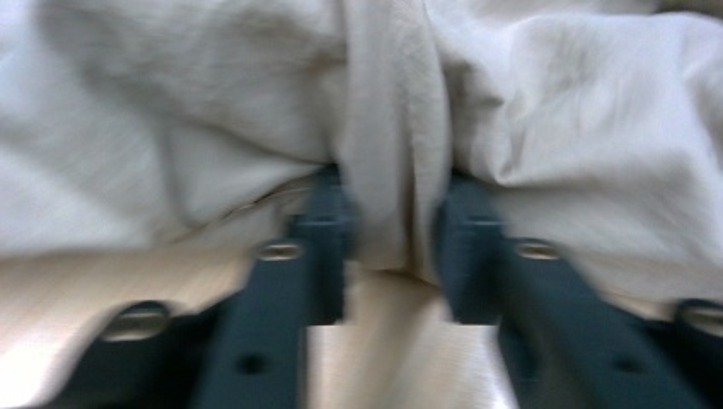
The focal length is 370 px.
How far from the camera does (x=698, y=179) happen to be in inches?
3.77

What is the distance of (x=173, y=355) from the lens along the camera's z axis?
0.06 m

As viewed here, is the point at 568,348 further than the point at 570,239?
No

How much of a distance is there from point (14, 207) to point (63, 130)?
0.03 m

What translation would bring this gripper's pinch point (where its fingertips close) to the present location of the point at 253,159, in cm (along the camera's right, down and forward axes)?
(-4.3, -1.6, 0.3)

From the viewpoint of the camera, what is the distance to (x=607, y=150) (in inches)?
4.01

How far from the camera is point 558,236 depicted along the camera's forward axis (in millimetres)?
109

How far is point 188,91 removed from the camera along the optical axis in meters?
0.10

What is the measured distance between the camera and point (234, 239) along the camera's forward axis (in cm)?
12.0

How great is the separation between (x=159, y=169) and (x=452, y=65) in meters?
0.09

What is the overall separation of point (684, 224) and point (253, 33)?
124mm

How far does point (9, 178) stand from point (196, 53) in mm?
70

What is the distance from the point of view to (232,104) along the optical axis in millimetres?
104

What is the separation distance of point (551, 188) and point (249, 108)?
0.09m

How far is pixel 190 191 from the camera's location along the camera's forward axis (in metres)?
0.12

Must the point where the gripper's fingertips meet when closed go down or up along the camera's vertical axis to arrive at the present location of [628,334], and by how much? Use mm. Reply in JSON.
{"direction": "down", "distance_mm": 17}

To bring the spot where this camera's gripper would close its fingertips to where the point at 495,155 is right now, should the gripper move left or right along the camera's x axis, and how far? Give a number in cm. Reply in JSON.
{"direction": "right", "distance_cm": 2.7}

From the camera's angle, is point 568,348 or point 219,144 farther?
point 219,144

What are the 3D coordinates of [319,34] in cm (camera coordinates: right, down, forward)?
(-1.1, -4.4, 9.5)

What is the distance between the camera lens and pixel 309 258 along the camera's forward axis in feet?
0.25

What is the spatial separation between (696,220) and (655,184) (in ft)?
0.04

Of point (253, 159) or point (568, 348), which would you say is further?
point (253, 159)

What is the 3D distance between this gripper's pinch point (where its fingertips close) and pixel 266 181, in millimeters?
40

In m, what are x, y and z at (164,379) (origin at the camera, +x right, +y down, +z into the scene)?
(-0.030, 0.027, 0.056)

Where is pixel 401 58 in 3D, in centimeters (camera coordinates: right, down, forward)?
(1.0, -3.8, 9.5)
